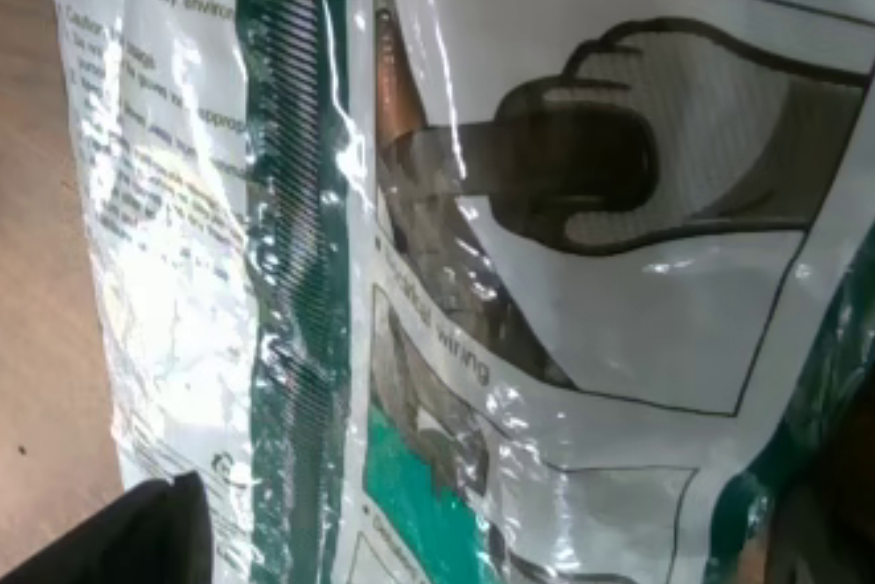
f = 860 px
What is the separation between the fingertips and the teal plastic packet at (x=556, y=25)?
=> Looks like 5.6 centimetres.
